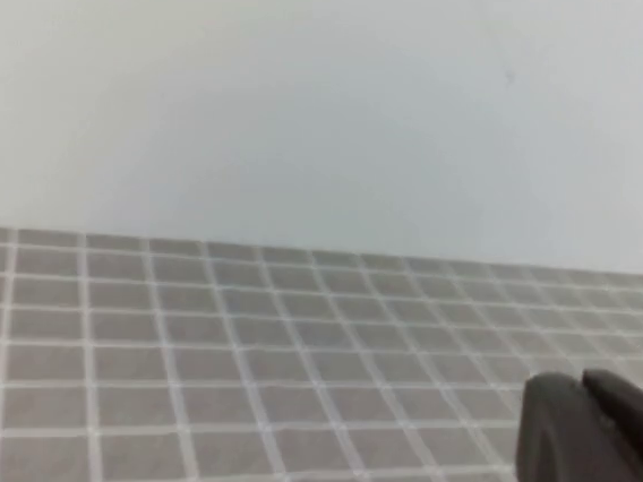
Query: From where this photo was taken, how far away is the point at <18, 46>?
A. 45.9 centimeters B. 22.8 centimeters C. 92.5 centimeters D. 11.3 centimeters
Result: A
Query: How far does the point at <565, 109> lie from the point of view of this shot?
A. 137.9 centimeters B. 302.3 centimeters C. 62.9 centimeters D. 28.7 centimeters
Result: C
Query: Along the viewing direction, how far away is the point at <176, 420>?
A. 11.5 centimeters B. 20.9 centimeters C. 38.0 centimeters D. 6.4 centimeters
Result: C
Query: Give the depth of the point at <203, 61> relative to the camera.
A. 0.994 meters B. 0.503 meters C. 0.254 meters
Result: B
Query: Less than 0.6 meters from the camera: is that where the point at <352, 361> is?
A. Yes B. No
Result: A
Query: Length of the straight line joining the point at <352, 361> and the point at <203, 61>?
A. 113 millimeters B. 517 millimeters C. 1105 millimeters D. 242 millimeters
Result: D
